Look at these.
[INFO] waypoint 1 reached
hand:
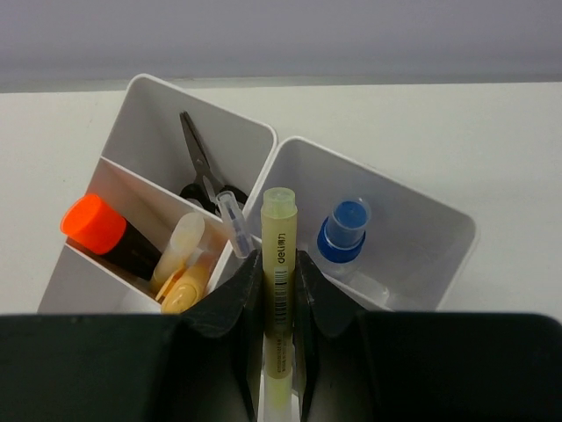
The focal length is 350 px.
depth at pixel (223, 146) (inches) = 8.2
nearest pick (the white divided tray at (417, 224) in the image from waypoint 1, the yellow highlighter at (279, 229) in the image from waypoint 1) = yellow highlighter
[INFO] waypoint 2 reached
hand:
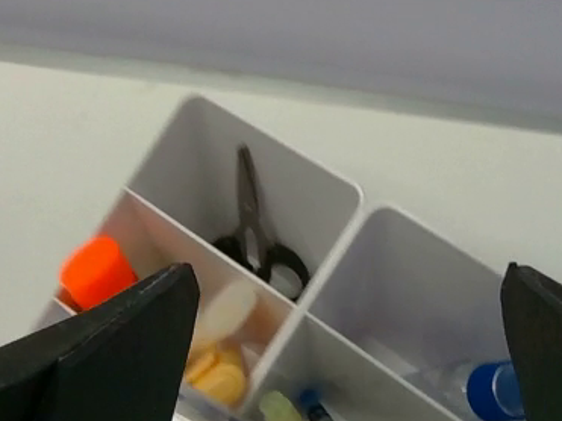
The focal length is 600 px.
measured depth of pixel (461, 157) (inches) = 15.6
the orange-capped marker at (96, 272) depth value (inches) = 9.8
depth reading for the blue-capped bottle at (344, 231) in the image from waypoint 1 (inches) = 6.0
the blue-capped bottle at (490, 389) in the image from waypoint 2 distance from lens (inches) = 9.4
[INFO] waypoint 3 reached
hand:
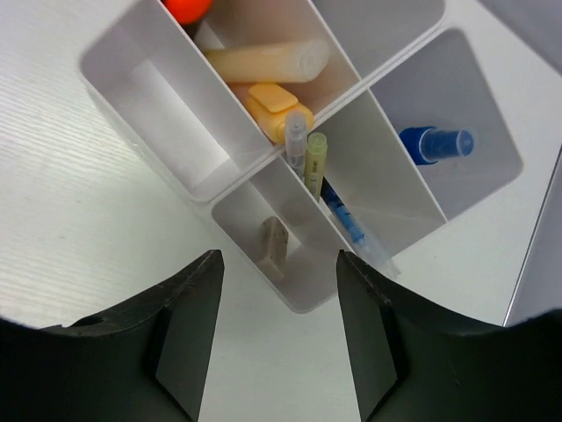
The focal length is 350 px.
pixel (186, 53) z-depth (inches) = 6.8
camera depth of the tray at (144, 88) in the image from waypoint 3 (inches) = 9.2
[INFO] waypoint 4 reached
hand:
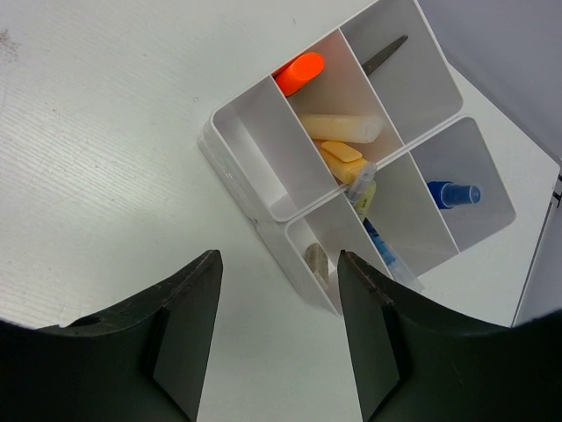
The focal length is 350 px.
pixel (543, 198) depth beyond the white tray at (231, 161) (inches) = 9.1
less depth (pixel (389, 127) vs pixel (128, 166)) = pixel (389, 127)
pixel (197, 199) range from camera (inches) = 11.9
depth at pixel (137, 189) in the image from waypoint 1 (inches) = 8.4
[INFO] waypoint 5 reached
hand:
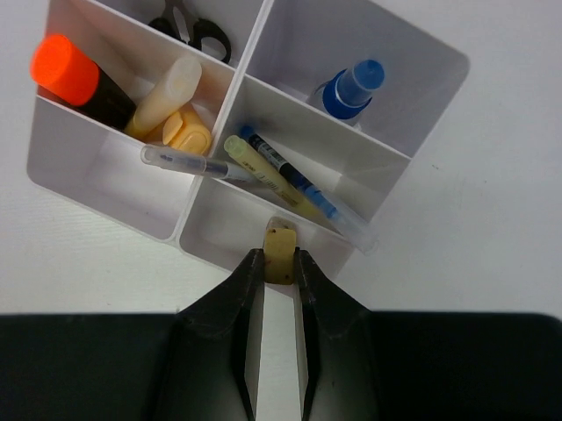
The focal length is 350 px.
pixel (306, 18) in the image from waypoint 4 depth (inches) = 13.6
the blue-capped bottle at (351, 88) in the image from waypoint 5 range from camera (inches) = 6.1
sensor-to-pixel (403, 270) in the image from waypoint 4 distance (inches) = 10.6
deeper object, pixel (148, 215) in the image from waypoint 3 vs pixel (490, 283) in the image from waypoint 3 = pixel (490, 283) in the image from waypoint 3
